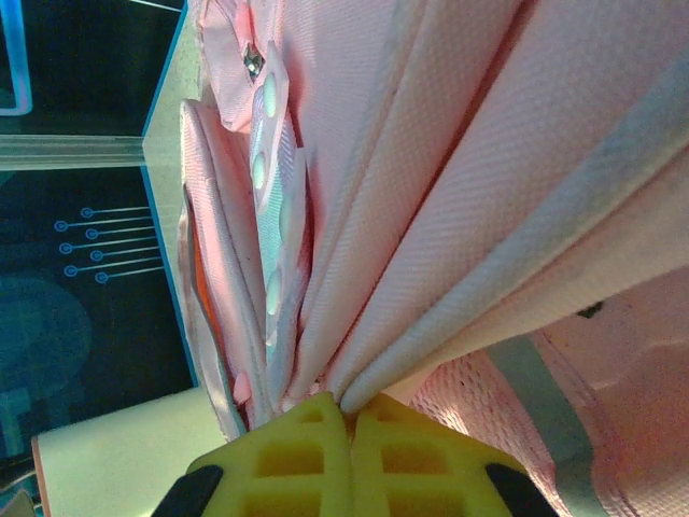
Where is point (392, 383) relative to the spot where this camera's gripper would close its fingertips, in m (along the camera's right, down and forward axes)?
(0.007, -0.012, -0.015)

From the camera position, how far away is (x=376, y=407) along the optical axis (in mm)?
84

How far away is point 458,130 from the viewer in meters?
0.07

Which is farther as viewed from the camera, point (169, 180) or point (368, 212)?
point (169, 180)

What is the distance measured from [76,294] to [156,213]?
0.18 metres

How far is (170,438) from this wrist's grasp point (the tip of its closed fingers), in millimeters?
483

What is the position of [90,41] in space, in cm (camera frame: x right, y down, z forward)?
(-30.7, -26.7, 50.2)

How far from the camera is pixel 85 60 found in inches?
20.88

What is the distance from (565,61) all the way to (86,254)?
757 mm

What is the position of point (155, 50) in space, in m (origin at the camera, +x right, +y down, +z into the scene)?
(-0.248, -0.277, 0.543)

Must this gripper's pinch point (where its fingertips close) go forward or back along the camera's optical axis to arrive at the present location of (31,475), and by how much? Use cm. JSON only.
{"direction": "forward", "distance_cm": 34.0}

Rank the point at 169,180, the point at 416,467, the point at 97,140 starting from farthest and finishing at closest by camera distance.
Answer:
the point at 97,140
the point at 169,180
the point at 416,467

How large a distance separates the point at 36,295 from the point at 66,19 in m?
0.38

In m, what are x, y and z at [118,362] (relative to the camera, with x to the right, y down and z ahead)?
(-0.355, 0.156, 0.653)

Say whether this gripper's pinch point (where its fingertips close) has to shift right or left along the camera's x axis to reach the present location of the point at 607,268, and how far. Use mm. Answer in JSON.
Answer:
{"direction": "right", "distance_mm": 33}

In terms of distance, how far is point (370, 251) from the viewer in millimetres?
80

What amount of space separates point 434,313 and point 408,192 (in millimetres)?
22

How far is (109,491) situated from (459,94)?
0.54 metres

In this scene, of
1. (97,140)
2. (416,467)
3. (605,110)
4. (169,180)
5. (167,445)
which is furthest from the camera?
(97,140)

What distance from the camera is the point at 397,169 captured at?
0.07 meters

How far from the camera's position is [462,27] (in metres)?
0.06

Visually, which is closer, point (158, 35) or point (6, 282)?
point (158, 35)

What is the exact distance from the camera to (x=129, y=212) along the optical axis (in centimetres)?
71.6

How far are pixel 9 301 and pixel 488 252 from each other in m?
0.74

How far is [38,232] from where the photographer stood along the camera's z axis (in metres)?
0.64

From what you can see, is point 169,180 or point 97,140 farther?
point 97,140

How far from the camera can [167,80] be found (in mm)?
535
